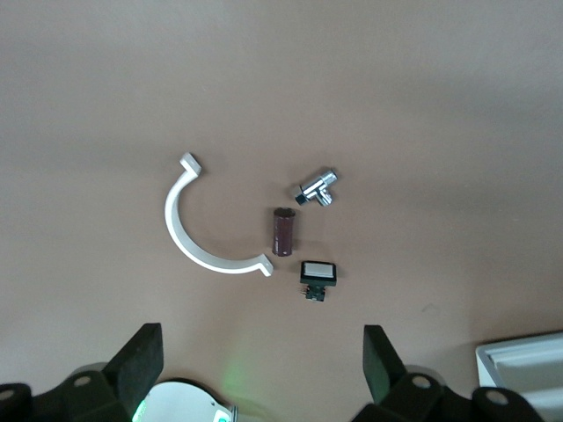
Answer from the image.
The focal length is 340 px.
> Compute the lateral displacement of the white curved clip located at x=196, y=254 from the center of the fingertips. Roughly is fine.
left: 12 centimeters
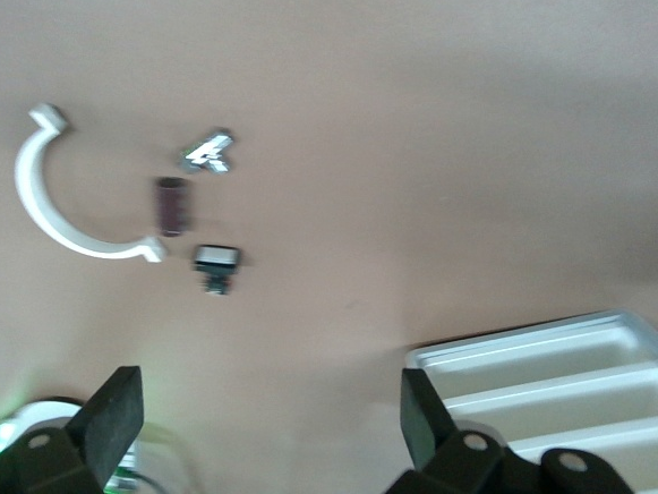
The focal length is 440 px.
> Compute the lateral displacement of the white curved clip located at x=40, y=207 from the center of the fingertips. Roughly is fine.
left: 28 centimeters
